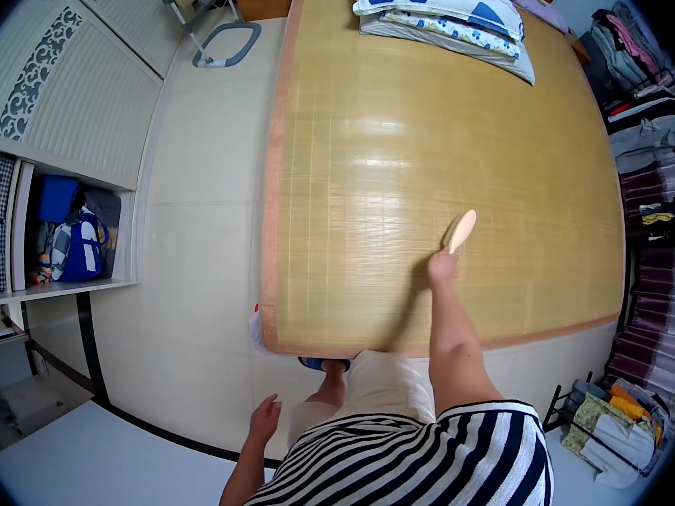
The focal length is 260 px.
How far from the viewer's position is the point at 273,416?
1.616 feet

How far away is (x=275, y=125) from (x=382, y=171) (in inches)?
13.45

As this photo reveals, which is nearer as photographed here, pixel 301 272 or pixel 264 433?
pixel 264 433

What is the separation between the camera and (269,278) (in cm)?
67.7

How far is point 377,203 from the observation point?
0.699m

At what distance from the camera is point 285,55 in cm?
67.8

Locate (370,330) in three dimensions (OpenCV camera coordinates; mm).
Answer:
(93, 213, 690)

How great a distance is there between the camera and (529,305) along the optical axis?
27.96 inches

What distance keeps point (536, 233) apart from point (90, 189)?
6.155 ft

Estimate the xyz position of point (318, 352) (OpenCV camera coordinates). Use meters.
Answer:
(-0.052, 0.282, 0.701)

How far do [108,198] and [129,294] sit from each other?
0.566 m

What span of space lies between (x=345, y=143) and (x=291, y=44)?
450 millimetres

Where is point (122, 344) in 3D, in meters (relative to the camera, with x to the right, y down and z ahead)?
(-1.366, 0.585, 1.156)

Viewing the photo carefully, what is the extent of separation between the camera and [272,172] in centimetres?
69.1

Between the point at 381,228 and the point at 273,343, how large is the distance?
0.441 meters

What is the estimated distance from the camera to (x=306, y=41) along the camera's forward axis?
0.668 meters

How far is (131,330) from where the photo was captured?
115.0 cm

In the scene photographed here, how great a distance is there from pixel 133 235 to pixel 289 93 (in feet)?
3.613

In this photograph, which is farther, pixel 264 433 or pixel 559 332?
pixel 559 332

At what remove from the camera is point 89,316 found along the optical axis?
1.110 meters

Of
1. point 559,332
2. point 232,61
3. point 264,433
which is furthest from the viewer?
point 232,61

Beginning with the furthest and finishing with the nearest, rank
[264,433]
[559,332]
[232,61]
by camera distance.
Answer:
[232,61] > [559,332] > [264,433]

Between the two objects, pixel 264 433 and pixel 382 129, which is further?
pixel 382 129
